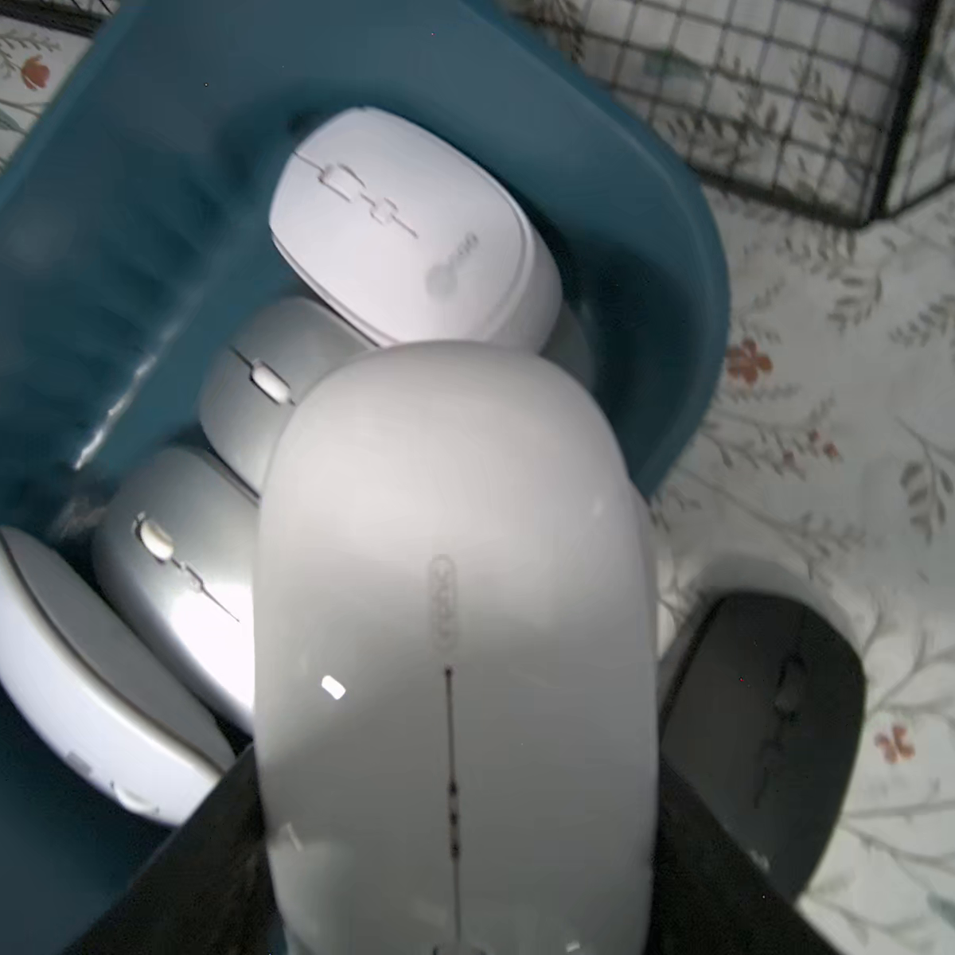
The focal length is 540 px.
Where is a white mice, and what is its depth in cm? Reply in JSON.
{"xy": [459, 721], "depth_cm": 7.1}
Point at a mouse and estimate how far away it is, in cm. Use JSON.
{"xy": [400, 230], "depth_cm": 15.9}
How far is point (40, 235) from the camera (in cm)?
14.0
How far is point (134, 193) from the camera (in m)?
0.154
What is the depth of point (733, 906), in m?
0.063
